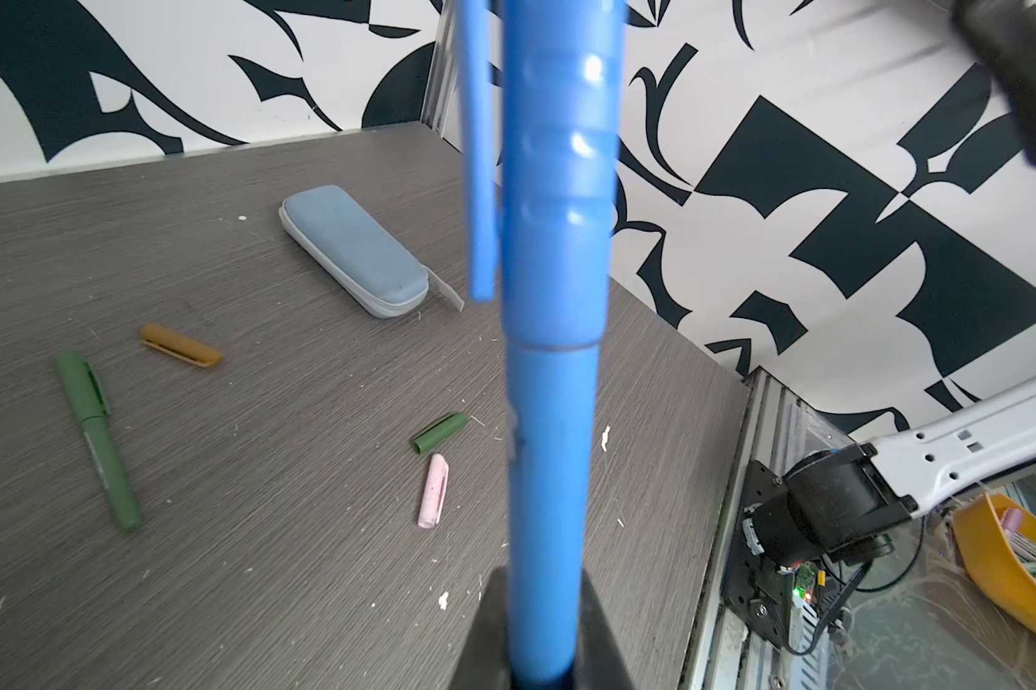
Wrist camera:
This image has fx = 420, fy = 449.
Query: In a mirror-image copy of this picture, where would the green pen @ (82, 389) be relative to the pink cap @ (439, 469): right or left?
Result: Right
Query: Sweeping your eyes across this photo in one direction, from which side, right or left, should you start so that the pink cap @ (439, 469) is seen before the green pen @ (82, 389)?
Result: Right
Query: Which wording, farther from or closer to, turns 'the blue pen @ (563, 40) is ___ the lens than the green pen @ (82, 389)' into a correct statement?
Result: Closer to
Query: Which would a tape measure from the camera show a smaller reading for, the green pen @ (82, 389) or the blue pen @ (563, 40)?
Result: The blue pen
